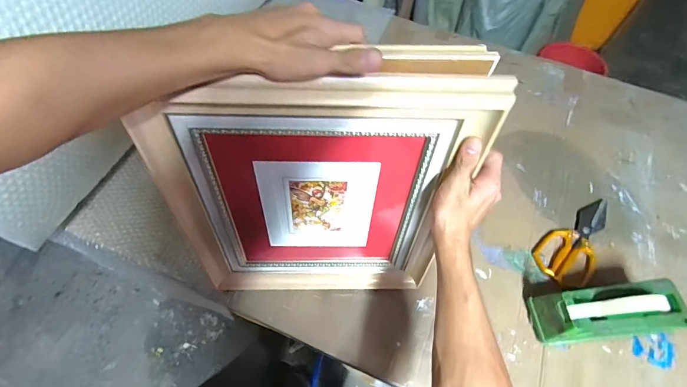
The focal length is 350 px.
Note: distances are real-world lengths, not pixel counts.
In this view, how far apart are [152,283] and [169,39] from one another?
142.1cm

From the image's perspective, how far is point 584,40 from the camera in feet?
7.34

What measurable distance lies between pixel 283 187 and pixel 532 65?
35.13 inches

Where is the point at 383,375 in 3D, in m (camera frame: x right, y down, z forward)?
(0.065, 0.296, 0.566)

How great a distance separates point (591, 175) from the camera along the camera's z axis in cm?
78.1

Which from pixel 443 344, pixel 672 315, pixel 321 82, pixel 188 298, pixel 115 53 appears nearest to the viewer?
pixel 115 53

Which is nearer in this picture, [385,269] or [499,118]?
[499,118]

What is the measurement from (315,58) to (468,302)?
27.2cm

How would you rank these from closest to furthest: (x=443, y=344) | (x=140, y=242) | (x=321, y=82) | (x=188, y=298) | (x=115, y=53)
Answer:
(x=115, y=53) → (x=321, y=82) → (x=443, y=344) → (x=140, y=242) → (x=188, y=298)

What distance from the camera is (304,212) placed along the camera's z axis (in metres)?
0.48

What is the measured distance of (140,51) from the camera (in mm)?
225

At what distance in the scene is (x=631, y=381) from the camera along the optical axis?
1.883 feet

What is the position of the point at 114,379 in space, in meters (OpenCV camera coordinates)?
(-0.825, 0.668, 1.253)

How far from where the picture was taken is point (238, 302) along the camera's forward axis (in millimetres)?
608

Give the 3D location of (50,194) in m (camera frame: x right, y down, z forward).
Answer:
(-0.414, 0.001, 0.493)

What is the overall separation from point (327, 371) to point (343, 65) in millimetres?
1256

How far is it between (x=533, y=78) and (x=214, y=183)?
0.90m

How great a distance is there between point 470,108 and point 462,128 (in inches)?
1.06

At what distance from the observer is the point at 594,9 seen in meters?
2.11

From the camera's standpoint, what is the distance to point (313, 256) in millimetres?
570

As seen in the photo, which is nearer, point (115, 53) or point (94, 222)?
point (115, 53)

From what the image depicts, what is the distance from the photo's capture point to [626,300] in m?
0.53

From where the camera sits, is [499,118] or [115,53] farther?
[499,118]
